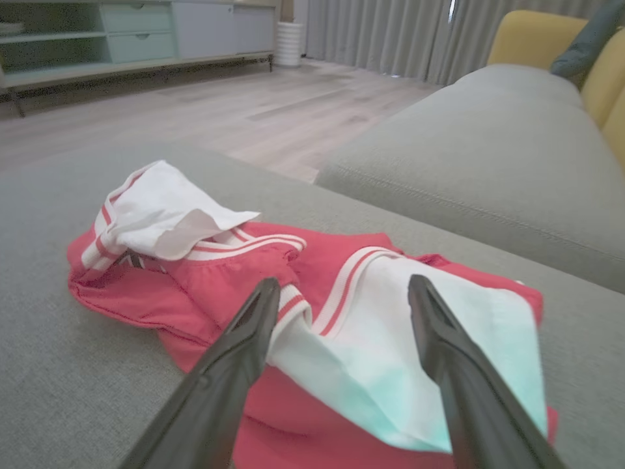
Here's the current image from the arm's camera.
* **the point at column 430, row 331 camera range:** 7.9 cm
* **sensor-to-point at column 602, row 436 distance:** 14.6 cm
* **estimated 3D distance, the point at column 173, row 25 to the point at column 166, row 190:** 239.4 cm
